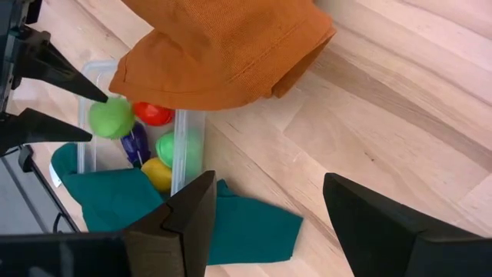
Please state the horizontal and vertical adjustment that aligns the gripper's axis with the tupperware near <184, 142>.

Left: 7.3 cm, then down: 3.4 cm.

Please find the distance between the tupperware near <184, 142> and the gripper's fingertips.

Approximately 16.0 cm.

